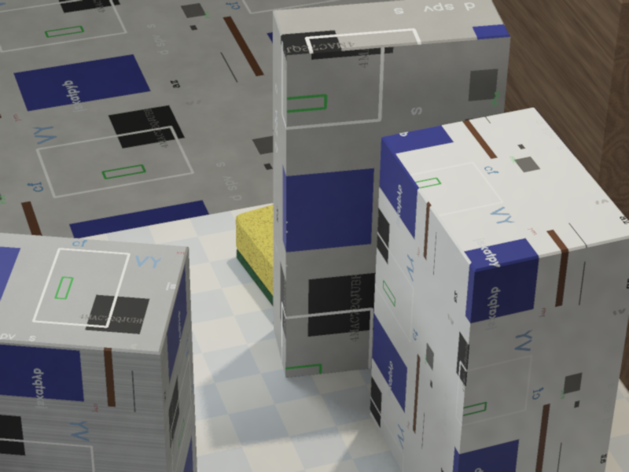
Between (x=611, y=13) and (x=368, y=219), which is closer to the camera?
(x=368, y=219)

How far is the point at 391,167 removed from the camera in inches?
29.23

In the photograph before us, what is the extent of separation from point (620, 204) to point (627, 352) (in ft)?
0.640

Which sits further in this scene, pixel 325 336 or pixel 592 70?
pixel 592 70

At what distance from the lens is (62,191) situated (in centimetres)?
238.1

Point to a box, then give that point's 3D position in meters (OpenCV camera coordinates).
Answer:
(336, 149), at (0.010, -0.038, 0.785)

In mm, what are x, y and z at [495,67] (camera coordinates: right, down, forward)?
(78, -72, 774)

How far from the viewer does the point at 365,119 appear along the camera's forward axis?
778 millimetres

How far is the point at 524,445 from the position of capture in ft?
2.437

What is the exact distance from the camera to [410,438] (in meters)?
0.790

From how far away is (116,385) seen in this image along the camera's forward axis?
63.6 cm

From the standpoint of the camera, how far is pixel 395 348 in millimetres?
785

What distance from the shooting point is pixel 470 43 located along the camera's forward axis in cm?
76.4

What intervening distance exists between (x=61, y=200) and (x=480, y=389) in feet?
5.582

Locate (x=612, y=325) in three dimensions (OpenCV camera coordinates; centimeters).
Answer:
(11.9, 3.6, 71.9)

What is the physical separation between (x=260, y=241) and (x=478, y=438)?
20.9 cm

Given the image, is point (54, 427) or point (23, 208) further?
point (23, 208)

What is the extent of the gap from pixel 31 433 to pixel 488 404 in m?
0.185
